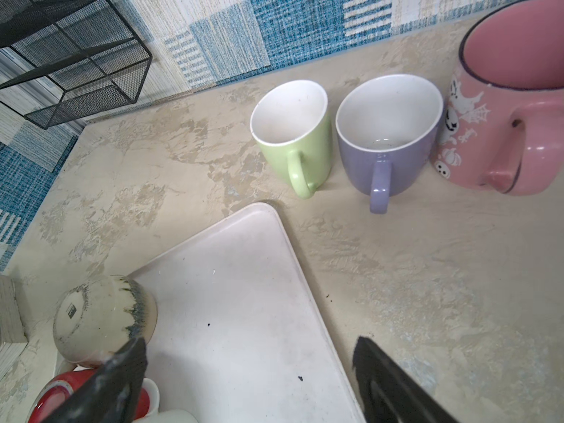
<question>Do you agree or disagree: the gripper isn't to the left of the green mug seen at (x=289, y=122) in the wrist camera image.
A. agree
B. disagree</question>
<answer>B. disagree</answer>
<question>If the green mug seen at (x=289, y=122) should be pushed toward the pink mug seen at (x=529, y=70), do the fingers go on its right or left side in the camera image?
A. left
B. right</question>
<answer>A. left</answer>
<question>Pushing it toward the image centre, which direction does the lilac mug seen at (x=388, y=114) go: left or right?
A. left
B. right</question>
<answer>A. left</answer>
